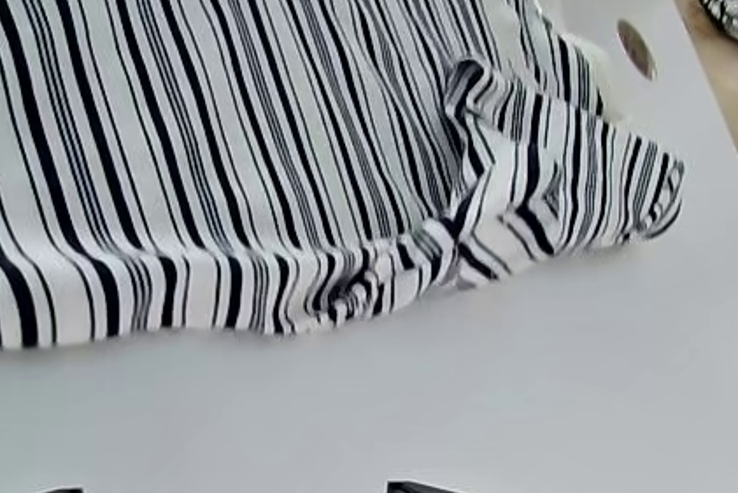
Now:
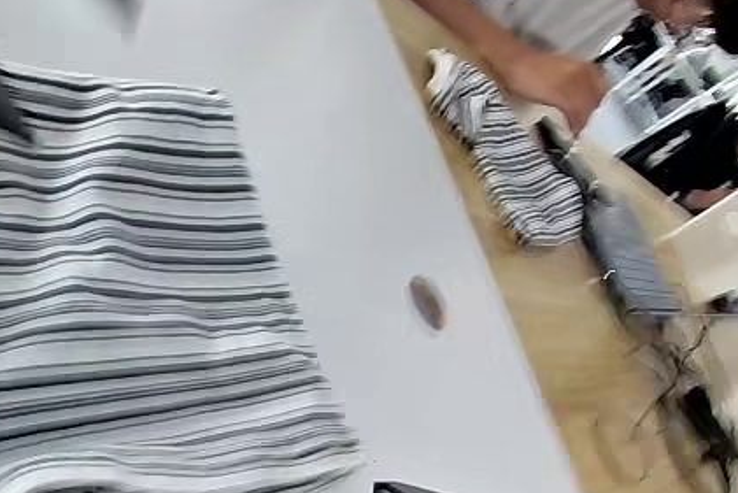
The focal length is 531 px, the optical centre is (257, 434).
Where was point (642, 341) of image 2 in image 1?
out of view
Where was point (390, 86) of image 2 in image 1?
out of view
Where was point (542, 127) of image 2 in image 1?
out of view
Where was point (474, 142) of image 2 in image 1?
out of view
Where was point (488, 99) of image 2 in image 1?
out of view
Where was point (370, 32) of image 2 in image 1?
out of view
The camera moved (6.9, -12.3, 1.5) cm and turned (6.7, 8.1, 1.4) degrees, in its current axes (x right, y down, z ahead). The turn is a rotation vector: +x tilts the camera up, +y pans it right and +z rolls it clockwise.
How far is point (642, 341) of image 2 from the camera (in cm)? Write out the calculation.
Same point in image 1: out of view, so can't triangulate
Depth by eye ≈ 67.4 cm
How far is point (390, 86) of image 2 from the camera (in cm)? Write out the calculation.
Same point in image 1: out of view, so can't triangulate
Depth by eye ≈ 50.6 cm
